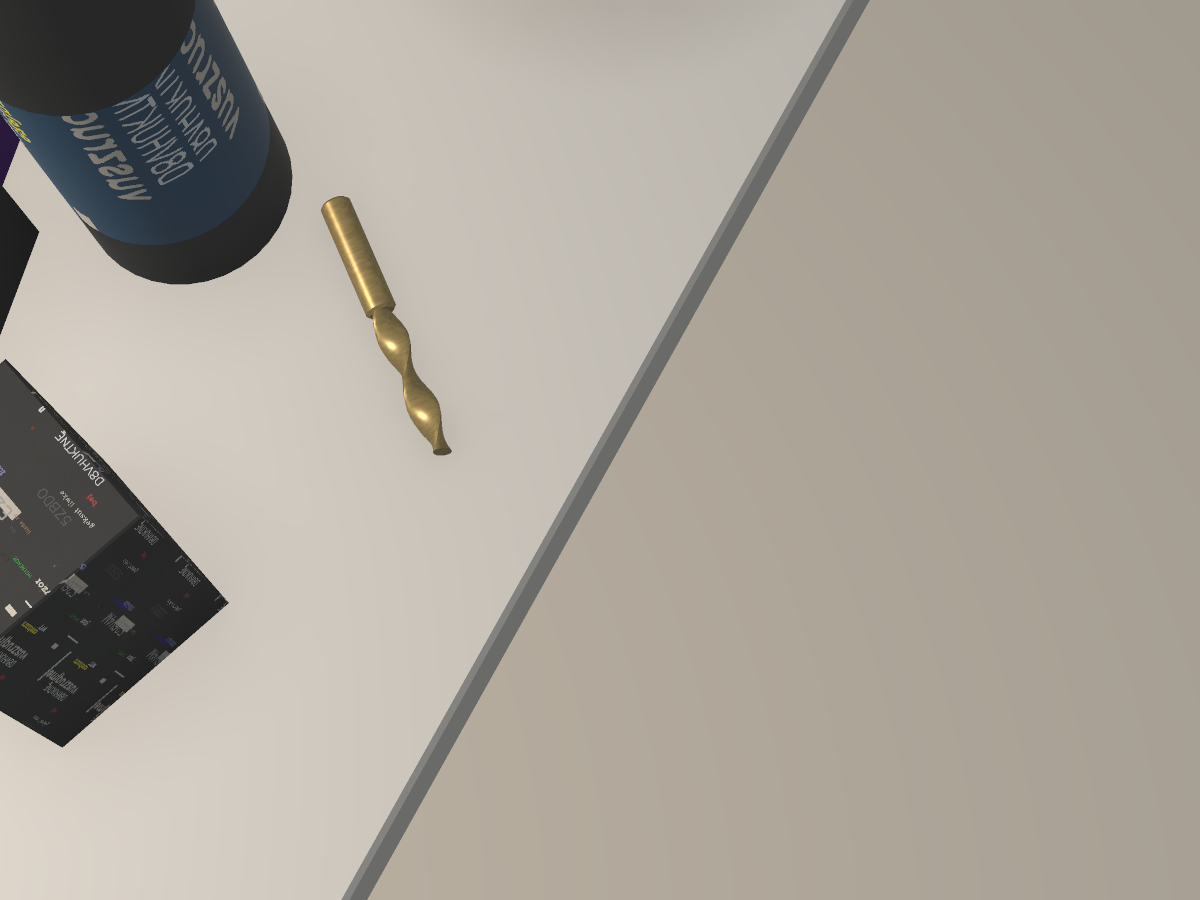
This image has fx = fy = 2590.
**Where along the depth axis is point (155, 622), counting from the camera?**
33.3 in

**Find out if point (1054, 238) is farther than 40 in from the camera
Return a boolean.**
True

**Tell me how far into the scene point (379, 326) sits, measured from the camera.**
35.3 in

**which one is more distant point (457, 838) or point (293, 271)**
Point (457, 838)

